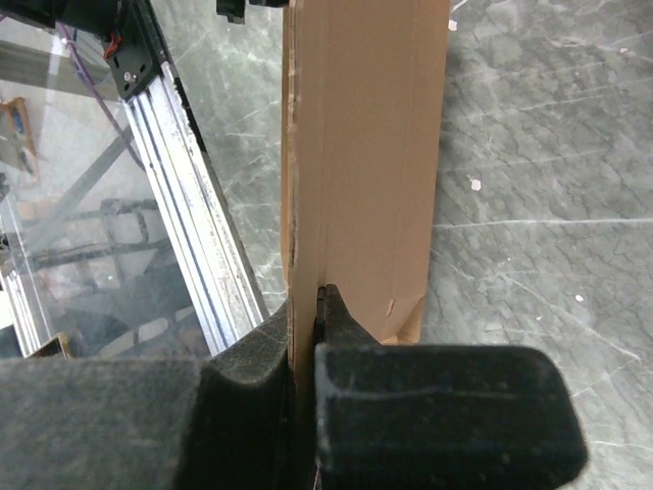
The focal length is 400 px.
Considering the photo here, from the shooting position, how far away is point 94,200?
1.788 feet

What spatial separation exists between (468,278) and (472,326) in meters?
0.04

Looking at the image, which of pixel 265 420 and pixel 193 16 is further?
pixel 193 16

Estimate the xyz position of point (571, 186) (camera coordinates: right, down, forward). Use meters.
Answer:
(0.149, -0.035, 0.249)

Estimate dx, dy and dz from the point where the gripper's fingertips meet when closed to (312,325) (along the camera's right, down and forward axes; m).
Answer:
(-0.002, 0.004, -0.051)

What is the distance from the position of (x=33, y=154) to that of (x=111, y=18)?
0.32 meters

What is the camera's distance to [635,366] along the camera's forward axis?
9.49 inches

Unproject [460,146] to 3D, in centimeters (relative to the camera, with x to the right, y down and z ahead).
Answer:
(8.9, -6.7, 28.1)

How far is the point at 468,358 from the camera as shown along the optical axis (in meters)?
0.03

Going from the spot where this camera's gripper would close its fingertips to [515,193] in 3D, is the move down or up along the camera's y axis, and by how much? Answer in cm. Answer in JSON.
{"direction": "up", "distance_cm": 4.9}

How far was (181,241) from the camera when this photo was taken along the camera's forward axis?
44.5cm

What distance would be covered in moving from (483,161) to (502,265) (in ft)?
0.24

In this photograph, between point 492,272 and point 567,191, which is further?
point 492,272

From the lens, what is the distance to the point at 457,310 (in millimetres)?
294

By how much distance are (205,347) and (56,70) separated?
0.45m

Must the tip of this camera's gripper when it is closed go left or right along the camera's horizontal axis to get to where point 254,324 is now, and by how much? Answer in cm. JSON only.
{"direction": "left", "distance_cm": 7.4}

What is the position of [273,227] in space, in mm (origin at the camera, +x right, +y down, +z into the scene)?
(-56, -14, 376)

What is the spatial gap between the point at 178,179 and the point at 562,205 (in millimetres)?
372

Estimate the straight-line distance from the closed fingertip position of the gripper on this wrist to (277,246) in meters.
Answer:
0.23

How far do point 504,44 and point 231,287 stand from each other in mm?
318

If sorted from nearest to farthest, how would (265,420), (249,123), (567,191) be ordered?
(265,420)
(567,191)
(249,123)

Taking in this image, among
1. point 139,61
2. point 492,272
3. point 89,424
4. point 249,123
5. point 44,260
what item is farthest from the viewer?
point 44,260

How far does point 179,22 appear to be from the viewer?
416 mm

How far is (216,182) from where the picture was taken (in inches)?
16.38

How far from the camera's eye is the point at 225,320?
1.378 ft

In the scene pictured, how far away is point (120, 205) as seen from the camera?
50.9 cm

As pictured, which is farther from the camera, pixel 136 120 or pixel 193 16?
pixel 136 120
